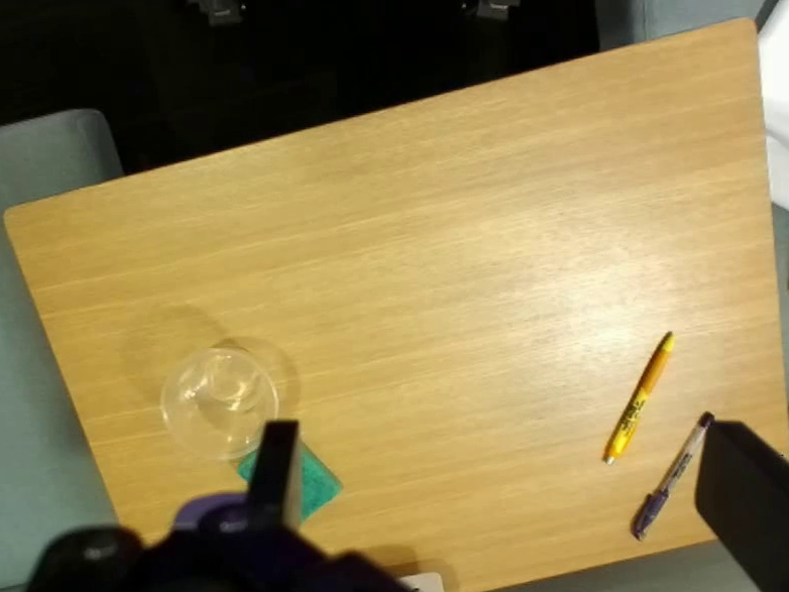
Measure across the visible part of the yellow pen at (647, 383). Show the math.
True size ≈ 13.3 cm
Edge pixels: (608, 463), (672, 335)
Apparent size = √((672 - 608)² + (463 - 335)²) = 143 px
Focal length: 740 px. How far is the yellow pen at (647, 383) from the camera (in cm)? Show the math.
Distance from the camera = focal length × true size / apparent size = 740 × 13.3 / 143 = 68.8 cm
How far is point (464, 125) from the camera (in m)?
0.614
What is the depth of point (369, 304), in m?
0.661
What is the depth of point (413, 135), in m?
0.616
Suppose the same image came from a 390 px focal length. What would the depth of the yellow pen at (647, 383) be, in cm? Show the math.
Distance from the camera = focal length × true size / apparent size = 390 × 13.3 / 143 = 36.3 cm
